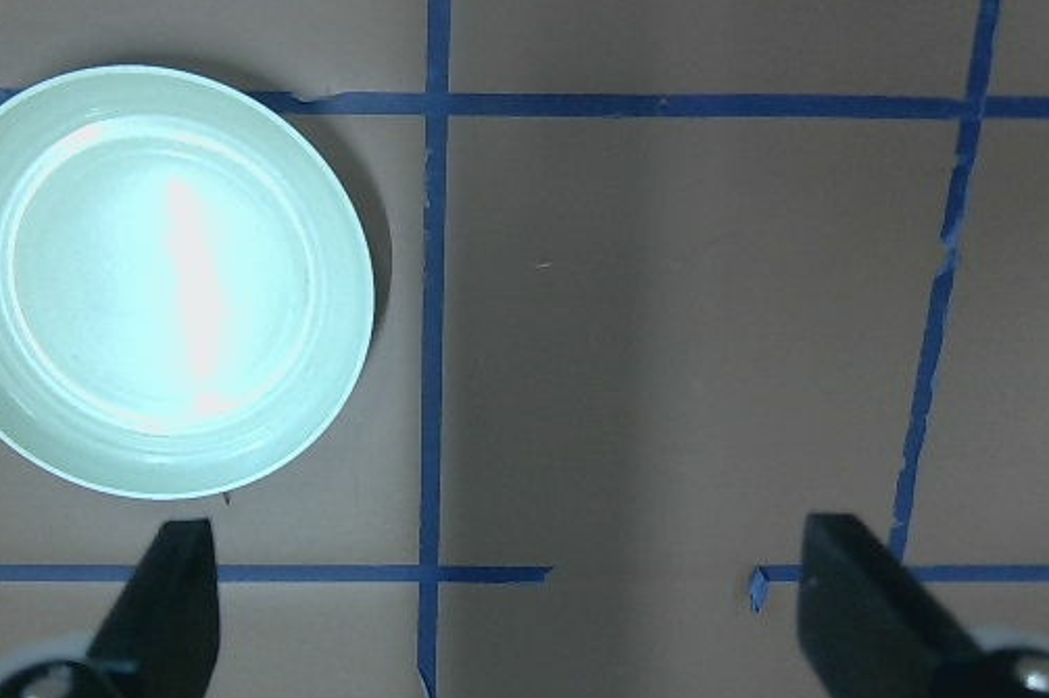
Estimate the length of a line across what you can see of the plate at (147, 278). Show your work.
Actual size ≈ 19.8 cm
Edges: (147, 67), (147, 499)
Size in the image = 499 − 67 = 432 px
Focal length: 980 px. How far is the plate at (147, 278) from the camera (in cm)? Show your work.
Depth = focal length × actual size ÷ size in the image = 980 × 19.8 ÷ 432 = 44.9 cm
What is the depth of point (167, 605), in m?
0.120
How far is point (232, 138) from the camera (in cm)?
42.3
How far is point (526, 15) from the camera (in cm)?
42.1
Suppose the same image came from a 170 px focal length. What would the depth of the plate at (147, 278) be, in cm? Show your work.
Depth = focal length × actual size ÷ size in the image = 170 × 19.8 ÷ 432 = 7.8 cm
